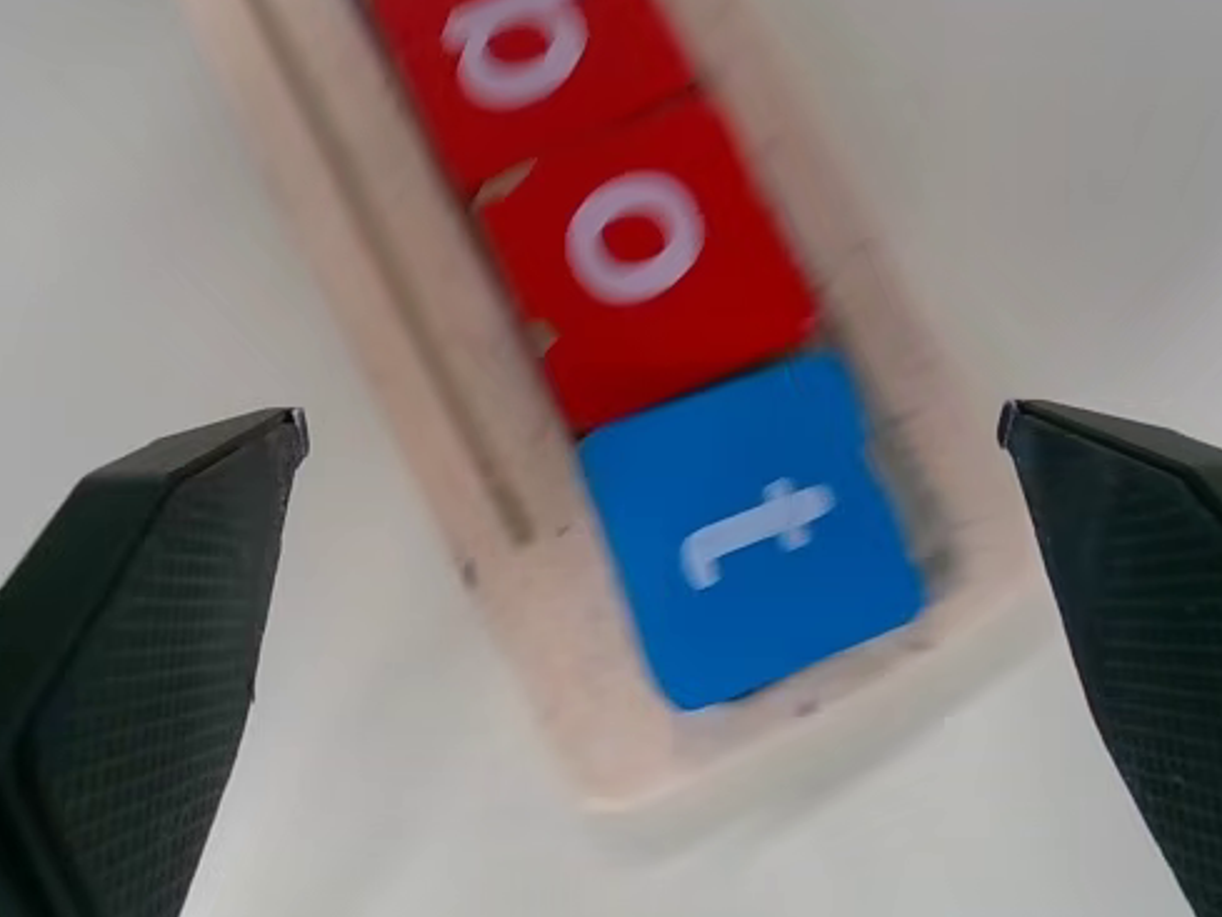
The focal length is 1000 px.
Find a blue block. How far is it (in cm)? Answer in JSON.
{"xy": [750, 520], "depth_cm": 11.4}
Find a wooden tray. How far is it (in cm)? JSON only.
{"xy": [411, 288], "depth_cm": 12.8}
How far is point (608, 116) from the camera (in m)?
0.12
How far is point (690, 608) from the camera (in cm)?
11.2
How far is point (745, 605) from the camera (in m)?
0.11
